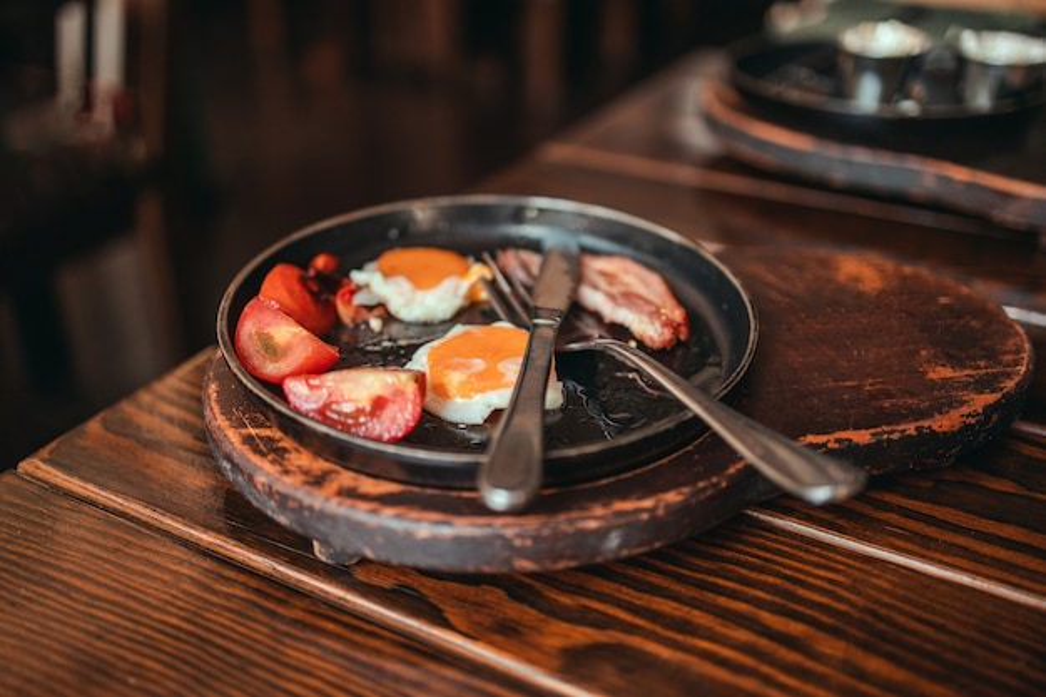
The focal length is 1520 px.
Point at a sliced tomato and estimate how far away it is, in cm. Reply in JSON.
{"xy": [361, 400], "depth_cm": 60.9}
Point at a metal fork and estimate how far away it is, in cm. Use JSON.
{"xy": [710, 410], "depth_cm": 58.1}
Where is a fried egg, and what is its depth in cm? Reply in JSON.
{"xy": [475, 371], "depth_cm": 63.0}
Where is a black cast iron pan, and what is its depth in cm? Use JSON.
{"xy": [589, 381], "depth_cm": 65.4}
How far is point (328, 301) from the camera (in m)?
0.702
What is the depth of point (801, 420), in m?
0.640
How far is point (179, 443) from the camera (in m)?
0.670
